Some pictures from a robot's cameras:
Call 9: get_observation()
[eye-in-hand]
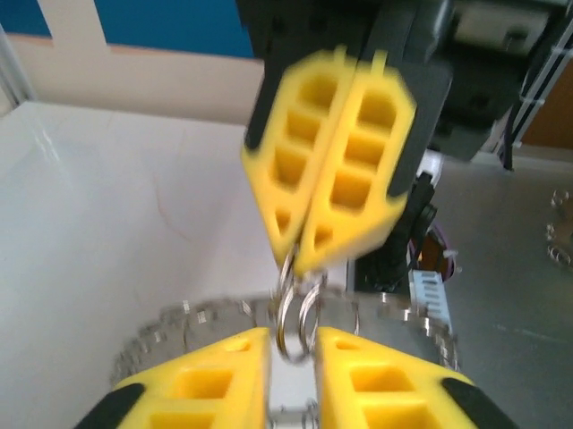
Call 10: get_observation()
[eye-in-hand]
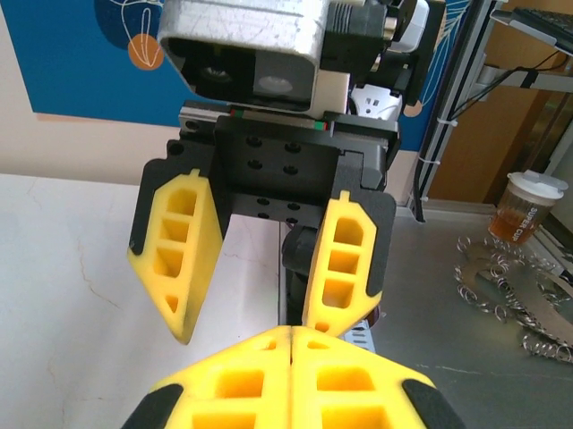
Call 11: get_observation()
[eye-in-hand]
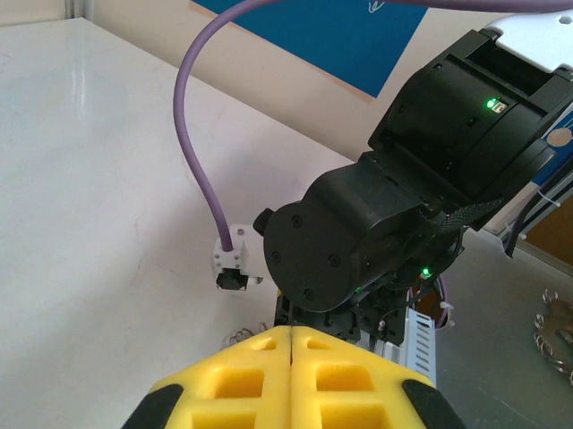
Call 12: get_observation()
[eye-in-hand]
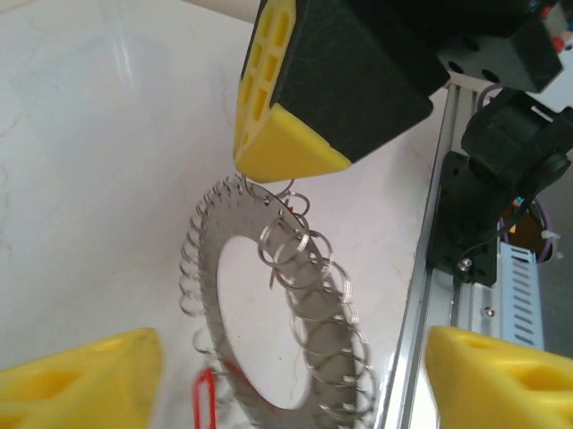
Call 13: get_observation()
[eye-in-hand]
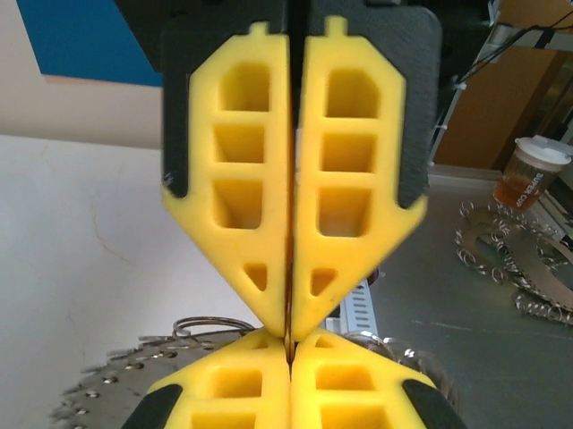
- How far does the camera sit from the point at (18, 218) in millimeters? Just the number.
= 554
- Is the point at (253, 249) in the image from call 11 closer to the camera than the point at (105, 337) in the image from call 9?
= yes
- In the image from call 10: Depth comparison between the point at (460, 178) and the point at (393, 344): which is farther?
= point at (460, 178)
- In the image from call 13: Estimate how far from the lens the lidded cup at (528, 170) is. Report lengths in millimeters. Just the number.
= 660
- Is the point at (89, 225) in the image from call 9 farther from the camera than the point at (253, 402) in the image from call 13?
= yes
